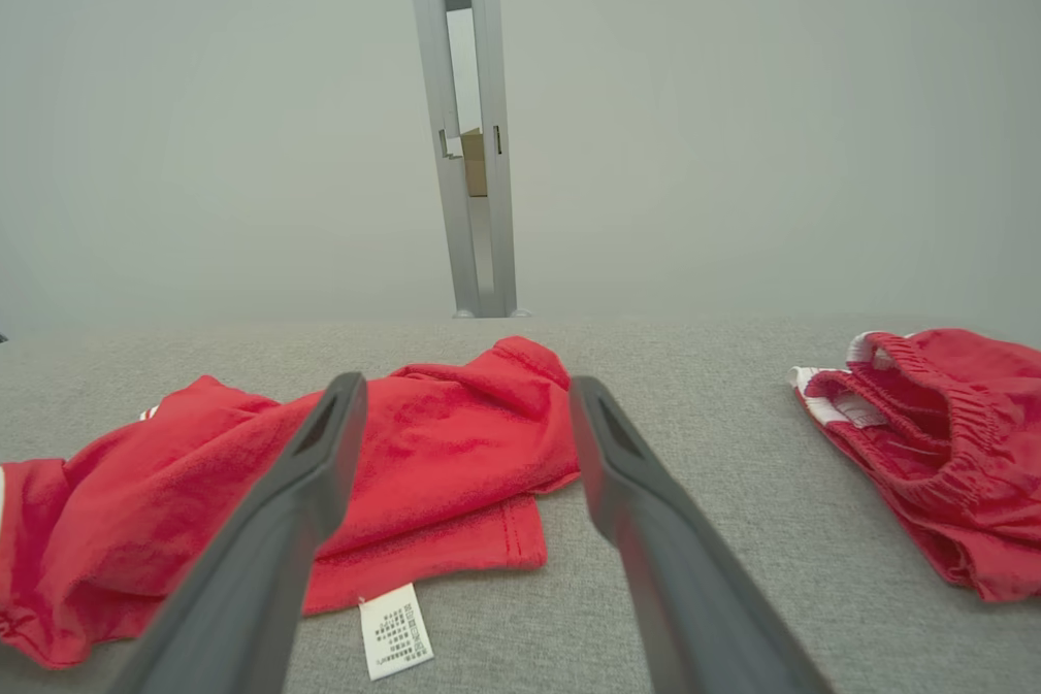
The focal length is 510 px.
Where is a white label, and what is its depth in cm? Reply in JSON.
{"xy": [395, 638], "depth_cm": 20.4}
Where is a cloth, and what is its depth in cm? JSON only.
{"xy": [965, 414], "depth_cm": 19.7}
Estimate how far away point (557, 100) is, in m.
0.62
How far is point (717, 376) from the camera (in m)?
0.33
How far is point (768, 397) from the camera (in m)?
0.31
